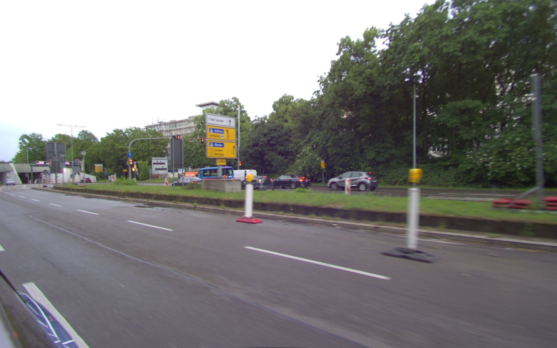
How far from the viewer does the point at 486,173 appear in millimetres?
22412

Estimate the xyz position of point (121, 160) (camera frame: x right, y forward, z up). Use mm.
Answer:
(-41856, 79100, 3425)

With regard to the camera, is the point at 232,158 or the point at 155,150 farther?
the point at 155,150

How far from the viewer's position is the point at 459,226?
23.7 feet

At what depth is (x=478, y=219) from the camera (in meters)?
7.01

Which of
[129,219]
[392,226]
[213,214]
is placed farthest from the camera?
[213,214]

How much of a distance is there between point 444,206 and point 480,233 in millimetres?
2177

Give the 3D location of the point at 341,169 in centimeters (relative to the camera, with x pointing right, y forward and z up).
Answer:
(731, 3150, 41)

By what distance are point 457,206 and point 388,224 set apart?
256 centimetres

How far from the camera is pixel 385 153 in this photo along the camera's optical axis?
30.7m

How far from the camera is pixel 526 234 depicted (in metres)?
6.39

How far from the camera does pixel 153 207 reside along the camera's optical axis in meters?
16.4

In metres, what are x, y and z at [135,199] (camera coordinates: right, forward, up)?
(-9.34, 19.44, -1.72)

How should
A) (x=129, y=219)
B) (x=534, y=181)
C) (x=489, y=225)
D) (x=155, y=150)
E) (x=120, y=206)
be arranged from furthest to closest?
(x=155, y=150) → (x=534, y=181) → (x=120, y=206) → (x=129, y=219) → (x=489, y=225)

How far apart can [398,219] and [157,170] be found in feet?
193

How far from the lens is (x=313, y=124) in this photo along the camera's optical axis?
3929cm

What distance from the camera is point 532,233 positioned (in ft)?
20.7

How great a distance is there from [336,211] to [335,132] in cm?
2806

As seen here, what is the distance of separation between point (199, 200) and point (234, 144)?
181 inches

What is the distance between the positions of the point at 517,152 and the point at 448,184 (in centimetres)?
539

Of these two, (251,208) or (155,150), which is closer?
(251,208)

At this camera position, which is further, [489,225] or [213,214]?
[213,214]

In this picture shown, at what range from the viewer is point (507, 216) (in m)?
6.89
